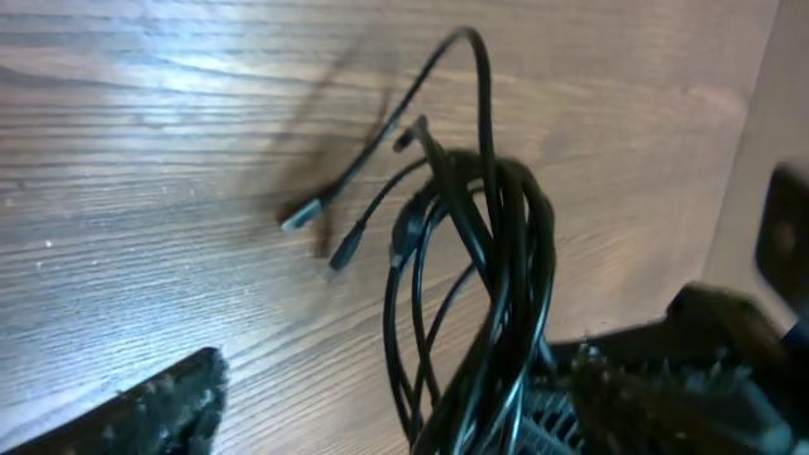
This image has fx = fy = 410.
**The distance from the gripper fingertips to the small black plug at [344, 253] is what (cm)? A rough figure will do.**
19 cm

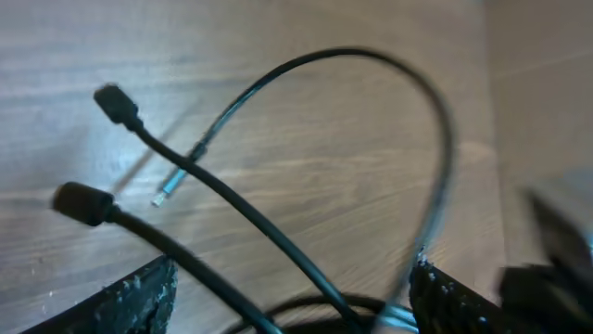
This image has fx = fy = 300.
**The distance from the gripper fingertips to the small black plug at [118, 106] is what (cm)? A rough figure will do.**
26 cm

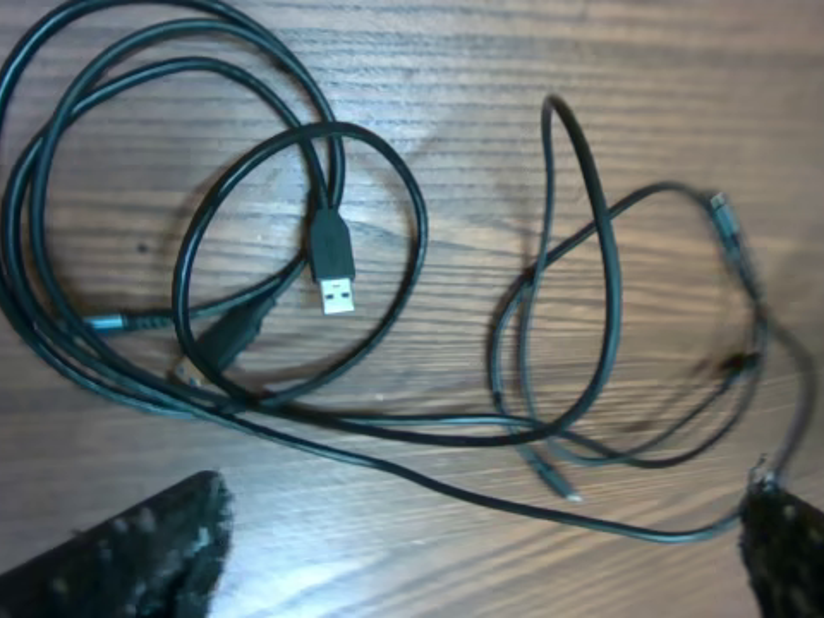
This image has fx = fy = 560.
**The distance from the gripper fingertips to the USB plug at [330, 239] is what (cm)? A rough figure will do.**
16 cm

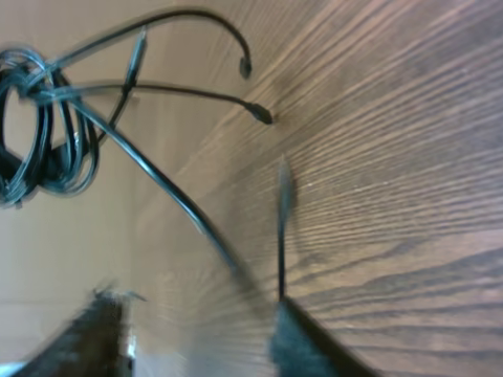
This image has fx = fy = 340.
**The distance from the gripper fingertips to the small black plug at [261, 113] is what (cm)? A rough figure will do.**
24 cm

